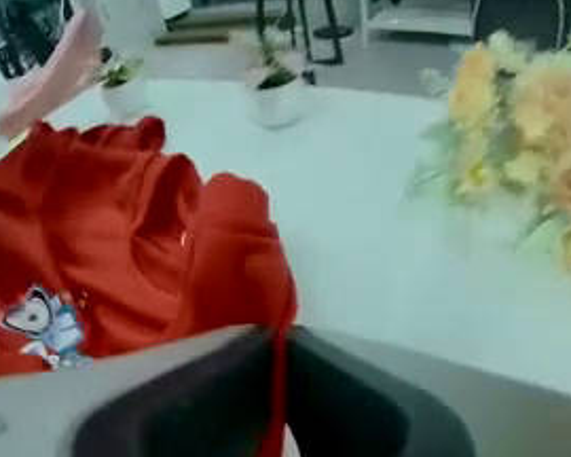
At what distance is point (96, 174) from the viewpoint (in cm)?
23.5

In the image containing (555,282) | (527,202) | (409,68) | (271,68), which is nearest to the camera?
(555,282)

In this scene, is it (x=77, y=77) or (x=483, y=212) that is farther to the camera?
(x=77, y=77)

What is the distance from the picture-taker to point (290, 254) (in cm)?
20.2

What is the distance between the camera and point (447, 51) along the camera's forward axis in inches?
84.78

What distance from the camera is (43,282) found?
19.1 centimetres

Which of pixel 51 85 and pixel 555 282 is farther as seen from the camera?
pixel 51 85

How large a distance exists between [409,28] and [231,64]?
1.619 meters

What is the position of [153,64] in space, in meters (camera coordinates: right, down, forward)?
(-1.488, -1.791, 3.089)

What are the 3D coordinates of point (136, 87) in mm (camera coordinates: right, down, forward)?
(-189, -172, 352)

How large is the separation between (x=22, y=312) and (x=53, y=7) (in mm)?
4633

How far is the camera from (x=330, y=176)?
0.783 ft

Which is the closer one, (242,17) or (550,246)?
(550,246)

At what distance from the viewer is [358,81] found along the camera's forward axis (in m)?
2.043

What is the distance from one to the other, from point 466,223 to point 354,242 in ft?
0.239

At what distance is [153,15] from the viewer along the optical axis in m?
3.427

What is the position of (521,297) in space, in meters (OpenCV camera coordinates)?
(0.126, 0.041, 0.153)

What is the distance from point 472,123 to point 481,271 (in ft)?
0.340

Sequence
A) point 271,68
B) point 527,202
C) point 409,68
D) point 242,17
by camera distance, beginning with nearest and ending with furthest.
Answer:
point 527,202 → point 271,68 → point 409,68 → point 242,17

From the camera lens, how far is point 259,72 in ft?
0.797

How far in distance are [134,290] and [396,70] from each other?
239.3cm

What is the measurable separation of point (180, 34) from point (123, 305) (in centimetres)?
422.7

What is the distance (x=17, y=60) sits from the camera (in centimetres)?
269.3
